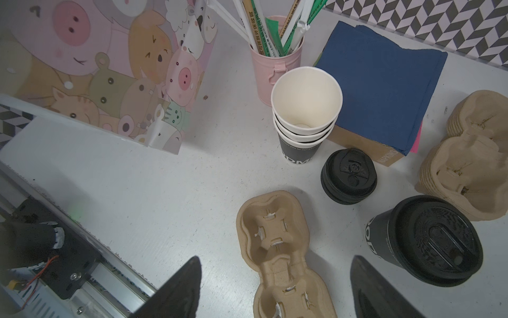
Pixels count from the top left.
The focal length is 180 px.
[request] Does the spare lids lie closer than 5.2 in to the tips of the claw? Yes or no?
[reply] No.
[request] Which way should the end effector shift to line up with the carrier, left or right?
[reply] Right.
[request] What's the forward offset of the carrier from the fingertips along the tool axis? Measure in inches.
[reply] 5.5 in.
